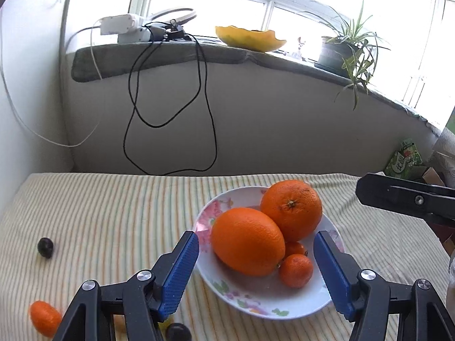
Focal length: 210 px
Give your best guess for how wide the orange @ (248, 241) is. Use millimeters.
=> It's about 73mm across.
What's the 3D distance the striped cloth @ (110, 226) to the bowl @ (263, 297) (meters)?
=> They're about 0.197m apart.
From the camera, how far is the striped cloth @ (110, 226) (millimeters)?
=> 204mm or so.
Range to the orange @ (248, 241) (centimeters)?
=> Somewhere near 17.5cm.
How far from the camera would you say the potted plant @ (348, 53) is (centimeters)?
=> Estimated at 41.8cm.
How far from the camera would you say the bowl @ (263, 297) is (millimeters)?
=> Approximately 176mm.
